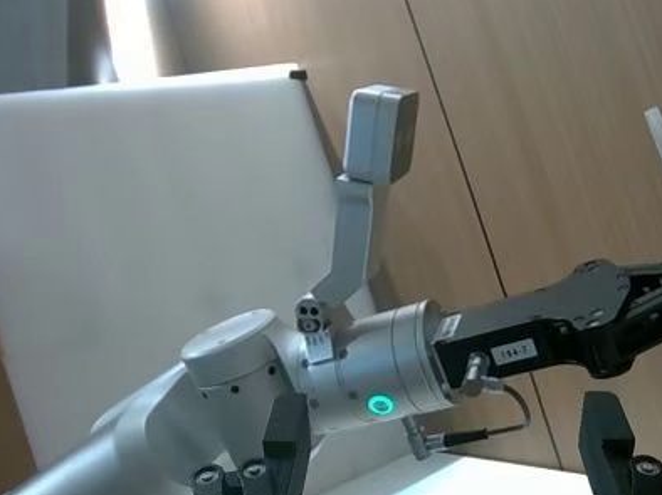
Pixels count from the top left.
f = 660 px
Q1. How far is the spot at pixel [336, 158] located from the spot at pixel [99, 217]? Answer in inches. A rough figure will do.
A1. About 15 in, straight-line.

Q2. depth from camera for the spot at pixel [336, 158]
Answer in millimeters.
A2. I'd estimate 1117 mm.

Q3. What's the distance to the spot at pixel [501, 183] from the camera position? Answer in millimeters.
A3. About 743 mm.

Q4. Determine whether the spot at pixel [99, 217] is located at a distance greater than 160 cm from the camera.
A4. no

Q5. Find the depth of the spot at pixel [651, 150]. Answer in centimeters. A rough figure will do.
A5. Looks like 55 cm.

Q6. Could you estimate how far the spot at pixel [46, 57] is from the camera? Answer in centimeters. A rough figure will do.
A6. Roughly 387 cm.

